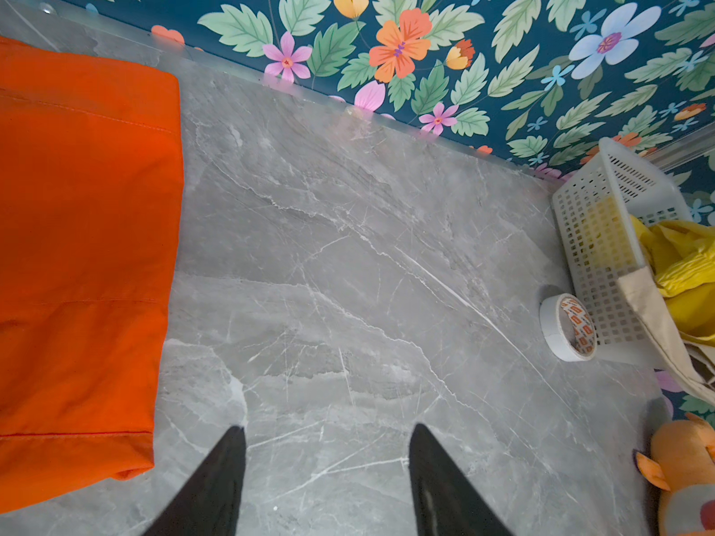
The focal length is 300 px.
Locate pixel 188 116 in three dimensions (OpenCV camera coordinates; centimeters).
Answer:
(-16.9, -14.2, 28.6)

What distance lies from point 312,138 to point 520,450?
423mm

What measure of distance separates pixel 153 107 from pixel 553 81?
1.685 ft

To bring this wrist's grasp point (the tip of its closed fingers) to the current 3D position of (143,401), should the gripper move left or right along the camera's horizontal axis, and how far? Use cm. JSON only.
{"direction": "left", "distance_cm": 13.3}

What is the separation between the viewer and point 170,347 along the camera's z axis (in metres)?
0.221

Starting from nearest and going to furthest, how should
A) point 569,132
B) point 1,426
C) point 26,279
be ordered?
point 1,426 → point 26,279 → point 569,132

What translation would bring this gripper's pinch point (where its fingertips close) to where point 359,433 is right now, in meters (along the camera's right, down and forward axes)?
(0.011, 0.091, 0.183)

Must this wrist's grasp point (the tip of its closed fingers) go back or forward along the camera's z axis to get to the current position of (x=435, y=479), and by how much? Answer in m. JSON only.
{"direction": "back", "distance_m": 0.017}

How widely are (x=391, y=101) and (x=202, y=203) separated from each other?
1.014 ft

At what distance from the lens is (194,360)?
0.226 meters

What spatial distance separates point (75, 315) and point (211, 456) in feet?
0.634

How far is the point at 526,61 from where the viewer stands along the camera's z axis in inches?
16.58

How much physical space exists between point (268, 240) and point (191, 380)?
133 millimetres

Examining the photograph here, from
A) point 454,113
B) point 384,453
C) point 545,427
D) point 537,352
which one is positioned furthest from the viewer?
point 454,113

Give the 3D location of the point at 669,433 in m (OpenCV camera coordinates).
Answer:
(0.460, 0.230, 0.489)

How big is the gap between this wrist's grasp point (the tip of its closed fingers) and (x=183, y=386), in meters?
0.179

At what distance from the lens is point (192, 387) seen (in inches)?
8.66

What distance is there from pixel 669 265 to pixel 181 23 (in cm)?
69.5

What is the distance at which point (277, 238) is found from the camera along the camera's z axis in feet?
0.960

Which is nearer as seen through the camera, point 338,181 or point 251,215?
point 251,215

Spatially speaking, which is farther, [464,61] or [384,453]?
[464,61]

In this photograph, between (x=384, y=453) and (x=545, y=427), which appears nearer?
(x=384, y=453)

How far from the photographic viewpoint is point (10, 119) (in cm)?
18.7

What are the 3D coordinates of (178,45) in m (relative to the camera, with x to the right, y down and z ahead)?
(-0.201, -0.233, 0.319)

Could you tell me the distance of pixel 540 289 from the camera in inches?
19.42

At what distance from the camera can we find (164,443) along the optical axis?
201 millimetres

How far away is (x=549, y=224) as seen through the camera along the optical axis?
1.878 feet
